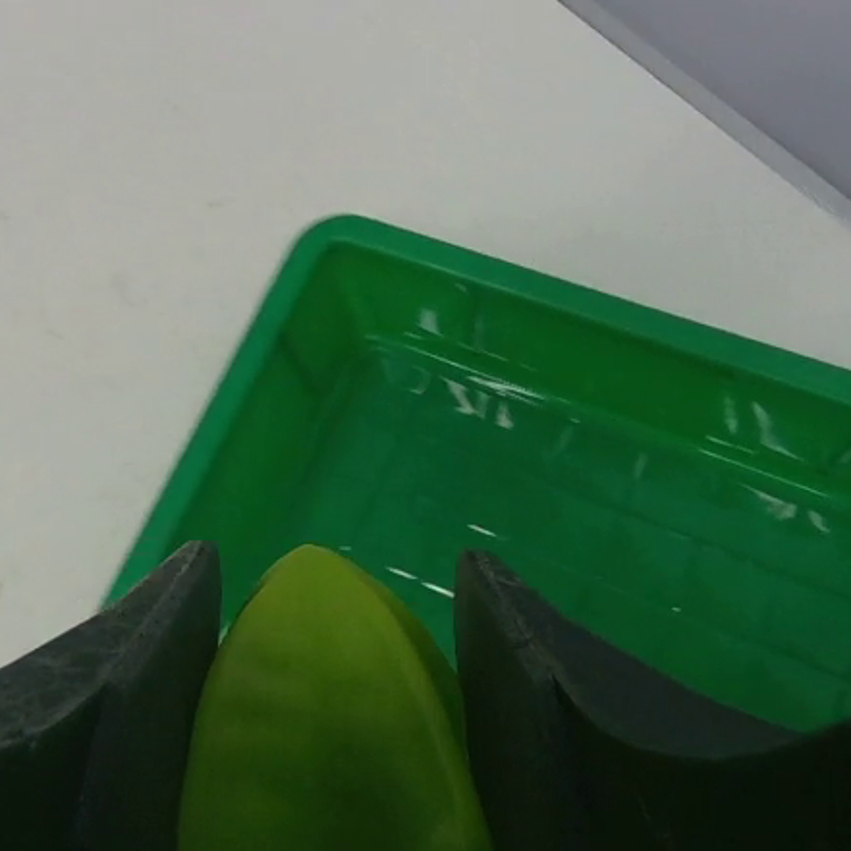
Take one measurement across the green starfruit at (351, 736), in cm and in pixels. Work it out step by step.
Actual size: about 3.7 cm
Opposite edges: (193, 736), (464, 736)
Size in the image = 464 - 193 = 271 px
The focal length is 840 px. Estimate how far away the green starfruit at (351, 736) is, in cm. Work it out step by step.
Depth = focal length * actual size / size in the image = 840 * 3.7 / 271 = 11.5 cm
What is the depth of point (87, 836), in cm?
7.3
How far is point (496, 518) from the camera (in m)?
0.300
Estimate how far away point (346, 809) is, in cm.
10.5
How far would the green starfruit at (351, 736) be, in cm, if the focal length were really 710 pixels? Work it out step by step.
Depth = focal length * actual size / size in the image = 710 * 3.7 / 271 = 9.7 cm
